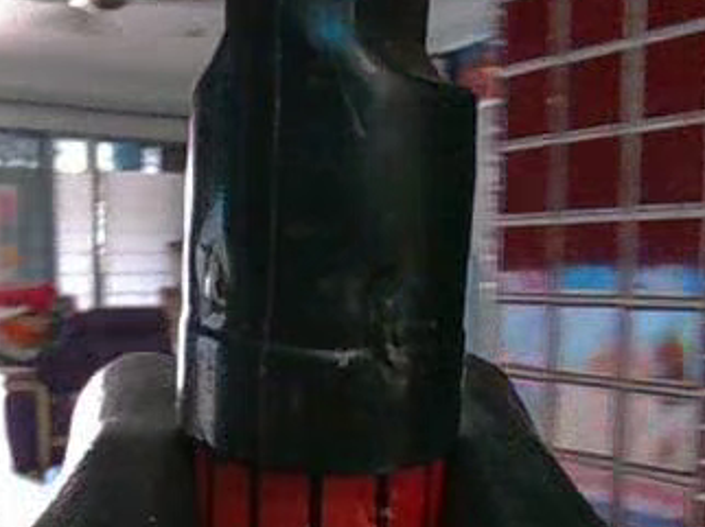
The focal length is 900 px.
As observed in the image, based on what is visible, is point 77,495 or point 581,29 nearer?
point 77,495

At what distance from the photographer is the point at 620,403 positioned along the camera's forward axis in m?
0.55

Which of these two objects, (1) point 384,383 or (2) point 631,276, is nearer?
(1) point 384,383

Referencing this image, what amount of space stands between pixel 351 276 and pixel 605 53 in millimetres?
589

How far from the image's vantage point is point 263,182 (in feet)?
0.21

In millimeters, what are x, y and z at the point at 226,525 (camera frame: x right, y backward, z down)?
(-10, -67, 20)

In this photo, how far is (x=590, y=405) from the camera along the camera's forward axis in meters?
0.57

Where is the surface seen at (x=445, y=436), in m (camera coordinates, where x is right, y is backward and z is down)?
(0.007, -0.068, 0.013)

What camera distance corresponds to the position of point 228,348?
2.58 inches

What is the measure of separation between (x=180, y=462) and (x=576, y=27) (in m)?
0.61

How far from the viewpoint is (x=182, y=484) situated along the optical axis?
0.222ft

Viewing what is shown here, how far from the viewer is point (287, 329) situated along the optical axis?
0.209 feet

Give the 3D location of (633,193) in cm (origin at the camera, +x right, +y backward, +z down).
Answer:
(17.1, -58.5, -4.2)

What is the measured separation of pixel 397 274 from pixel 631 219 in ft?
1.79

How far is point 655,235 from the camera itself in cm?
56.7

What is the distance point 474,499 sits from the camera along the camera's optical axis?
0.223ft

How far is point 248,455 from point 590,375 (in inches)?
21.11

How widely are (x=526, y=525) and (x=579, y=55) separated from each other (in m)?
0.60

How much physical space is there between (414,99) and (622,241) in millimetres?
541

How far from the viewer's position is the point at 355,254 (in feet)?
0.21

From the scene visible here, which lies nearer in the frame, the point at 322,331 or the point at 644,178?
the point at 322,331
